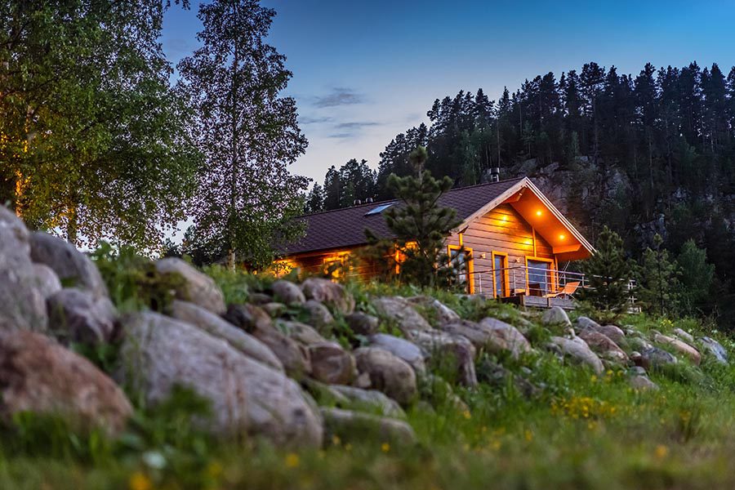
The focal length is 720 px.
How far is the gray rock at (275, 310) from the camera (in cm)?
633.6
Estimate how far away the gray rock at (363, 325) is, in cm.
702.3
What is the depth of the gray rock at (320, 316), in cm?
658.2
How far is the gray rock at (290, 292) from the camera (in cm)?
675.8
